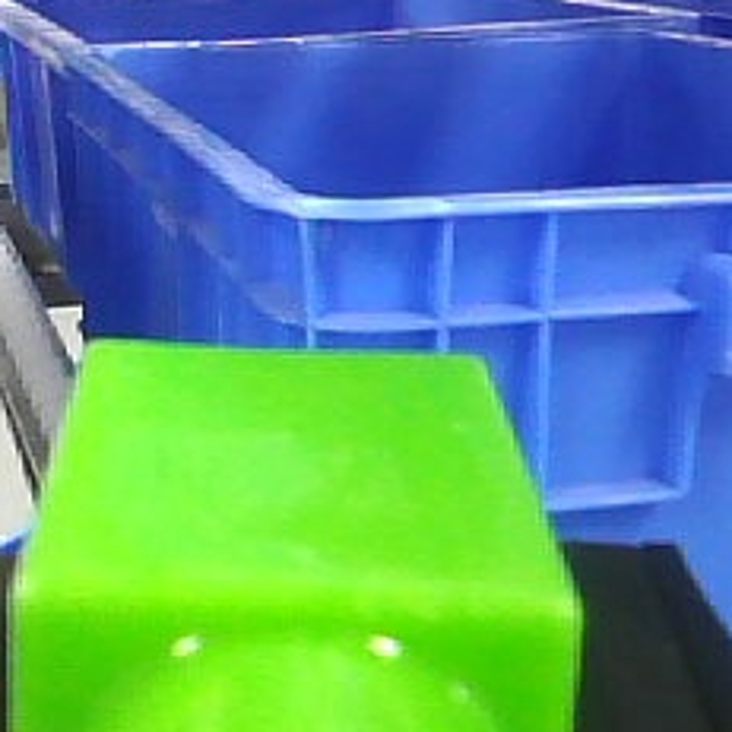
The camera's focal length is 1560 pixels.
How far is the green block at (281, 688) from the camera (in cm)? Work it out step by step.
Physical size ≈ 3.2 cm
Opposite edges: (10, 687), (577, 691)
Size in pixels = √((577 - 10)² + (691 - 687)²) = 567 px
Distance = focal length · physical size / size in pixels = 1560 · 3.2 / 567 = 8.8 cm
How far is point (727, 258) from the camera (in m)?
0.379
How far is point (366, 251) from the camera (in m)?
0.363
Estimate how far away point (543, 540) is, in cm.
9.5
